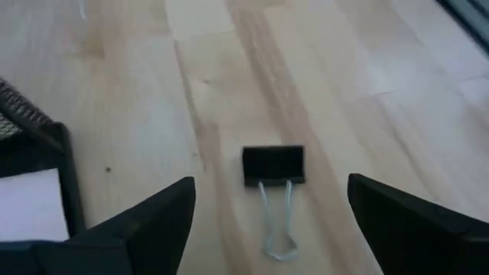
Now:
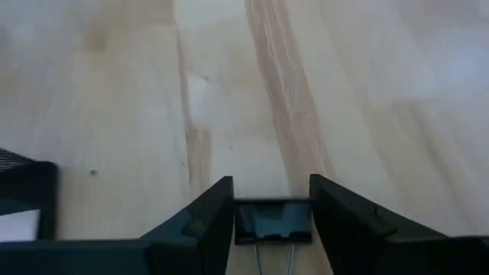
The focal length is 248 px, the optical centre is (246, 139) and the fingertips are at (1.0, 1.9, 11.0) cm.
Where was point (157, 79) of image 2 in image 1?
[161, 84]
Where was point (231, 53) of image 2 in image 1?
[226, 60]
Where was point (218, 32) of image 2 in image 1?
[212, 43]
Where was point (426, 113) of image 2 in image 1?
[388, 106]
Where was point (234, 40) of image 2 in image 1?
[228, 50]
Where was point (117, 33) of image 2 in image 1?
[114, 42]
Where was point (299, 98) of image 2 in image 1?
[290, 96]
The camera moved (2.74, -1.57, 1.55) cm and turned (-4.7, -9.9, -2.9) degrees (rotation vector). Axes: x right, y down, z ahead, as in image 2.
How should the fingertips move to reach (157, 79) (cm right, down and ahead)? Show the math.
Match in image 1: (161, 84)
Lens distortion: small
Without the rotation = (161, 84) rotated by (4.7, 9.9, 2.9) degrees = (209, 62)
Parallax in x = 209 - 157 = 52 px
Pixels from centre = 209 - 246 = -37 px
Depth = (focal length * move right - pixels from centre * move ahead) / parallax = (248 * 2.74 - (-37) * 1.55) / 52 = (679.52 - (-57.35)) / 52 = 736.87 / 52 = 14.2 cm
Right of the camera = (x - centre x) * depth / focal length = (157 - 246) * 14.2 / 248 = -5.1 cm
Down from the camera = (y - centre y) * depth / focal length = (79 - 139) * 14.2 / 248 = -3.4 cm
From the fingertips = (right, down, depth) - fingertips = (-5.1, -3.4, 14.2) - (1.0, 1.9, 11.0) = (-6.1, -5.3, 3.2) cm
Between the fingers? no
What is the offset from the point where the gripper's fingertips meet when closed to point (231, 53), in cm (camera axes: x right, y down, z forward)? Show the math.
Match in image 1: (226, 60)
Lens distortion: small
Without the rotation = (226, 60) rotated by (4.7, 9.9, 2.9) degrees = (274, 37)
Parallax in x = 274 - 231 = 43 px
Pixels from centre = 274 - 246 = 28 px
Depth = (focal length * move right - pixels from centre * move ahead) / parallax = (248 * 2.74 - 28 * 1.55) / 43 = (679.52 - 43.4) / 43 = 636.12 / 43 = 14.8 cm
Right of the camera = (x - centre x) * depth / focal length = (231 - 246) * 14.8 / 248 = -0.9 cm
Down from the camera = (y - centre y) * depth / focal length = (53 - 139) * 14.8 / 248 = -5.1 cm
From the fingertips = (right, down, depth) - fingertips = (-0.9, -5.1, 14.8) - (1.0, 1.9, 11.0) = (-1.9, -7.0, 3.8) cm
Between the fingers? no
